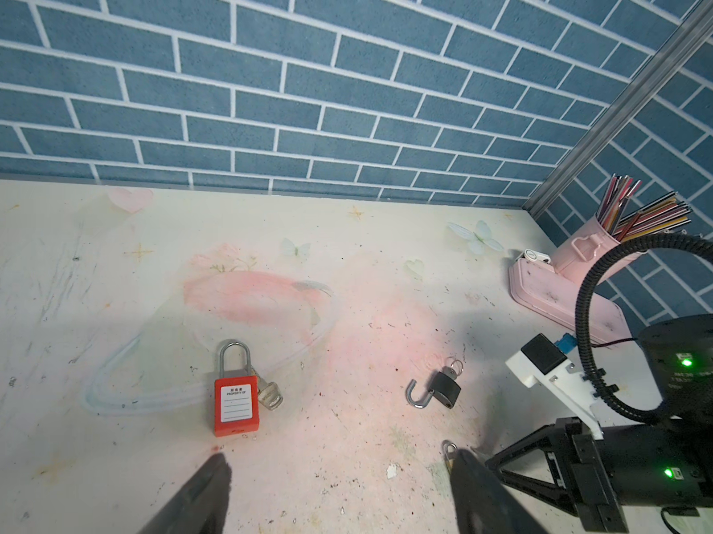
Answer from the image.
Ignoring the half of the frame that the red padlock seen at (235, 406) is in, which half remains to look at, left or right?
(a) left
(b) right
b
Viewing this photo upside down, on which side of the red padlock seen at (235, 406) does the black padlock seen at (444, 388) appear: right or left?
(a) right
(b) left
b
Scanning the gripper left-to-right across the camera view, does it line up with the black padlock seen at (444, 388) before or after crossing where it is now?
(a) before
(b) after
b
